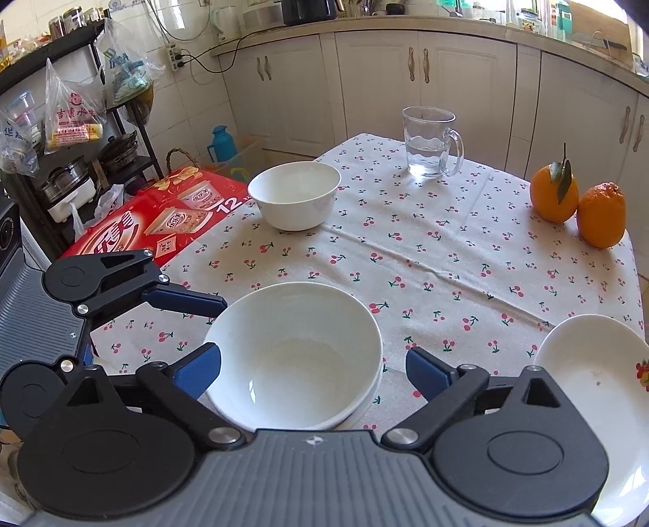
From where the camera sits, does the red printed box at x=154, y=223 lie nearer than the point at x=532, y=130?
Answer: yes
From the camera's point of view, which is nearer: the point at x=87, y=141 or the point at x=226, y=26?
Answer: point at x=87, y=141
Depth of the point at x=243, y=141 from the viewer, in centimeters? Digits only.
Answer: 168.9
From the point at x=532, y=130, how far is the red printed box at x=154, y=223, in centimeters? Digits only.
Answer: 117.8
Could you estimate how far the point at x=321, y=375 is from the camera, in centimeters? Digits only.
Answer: 15.8
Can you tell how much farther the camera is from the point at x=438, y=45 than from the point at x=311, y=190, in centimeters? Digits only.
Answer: 38.7
